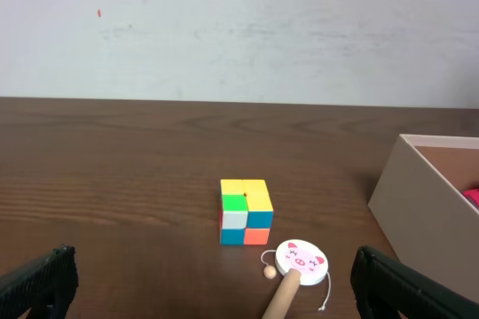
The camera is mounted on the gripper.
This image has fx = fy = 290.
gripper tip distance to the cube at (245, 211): 7 inches
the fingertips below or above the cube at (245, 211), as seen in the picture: below
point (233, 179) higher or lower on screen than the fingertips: higher
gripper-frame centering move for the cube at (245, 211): right 1 inch, then down 4 inches
